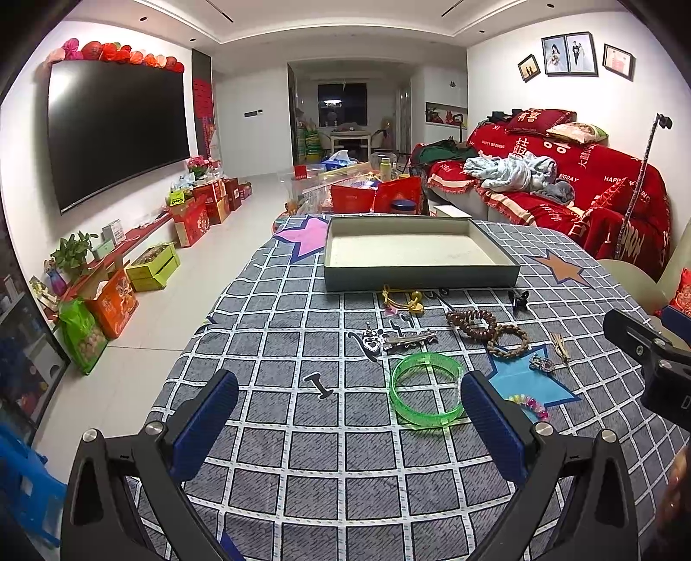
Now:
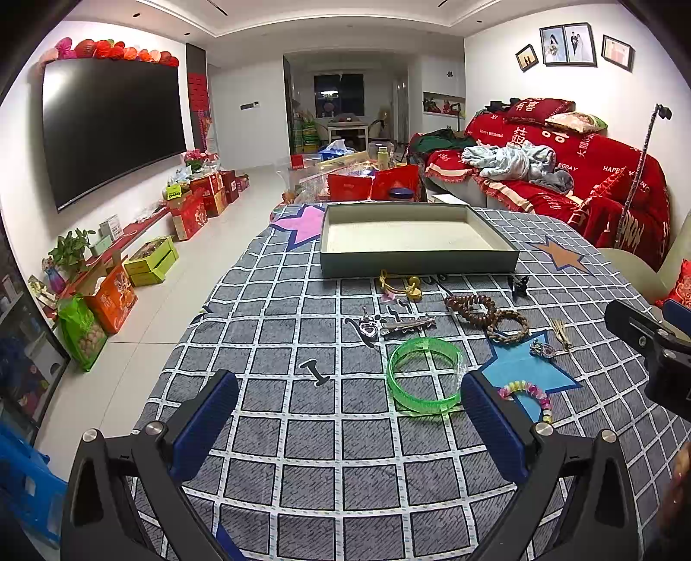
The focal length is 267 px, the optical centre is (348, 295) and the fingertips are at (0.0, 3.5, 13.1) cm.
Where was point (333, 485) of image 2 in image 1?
[336, 495]
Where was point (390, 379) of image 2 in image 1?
[392, 392]
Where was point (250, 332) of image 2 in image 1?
[254, 344]
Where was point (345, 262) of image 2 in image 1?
[348, 276]
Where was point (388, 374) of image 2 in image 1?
[390, 388]
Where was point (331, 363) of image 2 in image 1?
[334, 377]
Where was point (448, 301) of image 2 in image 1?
[450, 316]
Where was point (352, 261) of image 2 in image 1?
[355, 275]
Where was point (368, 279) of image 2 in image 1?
[371, 293]
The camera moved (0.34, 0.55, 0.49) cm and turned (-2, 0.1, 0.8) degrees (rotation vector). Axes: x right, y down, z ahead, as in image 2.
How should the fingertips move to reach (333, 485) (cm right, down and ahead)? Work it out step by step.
Same point in image 1: (336, 495)
Lens distortion: too large to triangulate
Depth ≈ 14.7 cm
Right of the camera ≈ -1.0 cm
Down from the camera ≈ 12.9 cm
Offset = (right, down, depth) − fingertips = (-1.0, 12.9, 14.7) − (0.0, 3.5, 13.1) = (-1.0, 9.4, 1.6) cm
Between the fingers? no
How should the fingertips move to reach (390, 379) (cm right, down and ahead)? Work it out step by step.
Same point in image 1: (392, 392)
Lens distortion: small
With the camera's turn undone = (392, 392) rotated by (2, -0.1, -0.8) degrees = (392, 381)
Shift in x = 392 − 390 = 2 px, too small to triangulate
Depth ≈ 21.2 cm
Right of the camera ≈ 3.5 cm
Down from the camera ≈ 7.0 cm
Offset = (right, down, depth) − fingertips = (3.5, 7.0, 21.2) − (0.0, 3.5, 13.1) = (3.5, 3.5, 8.1) cm
Between the fingers? no
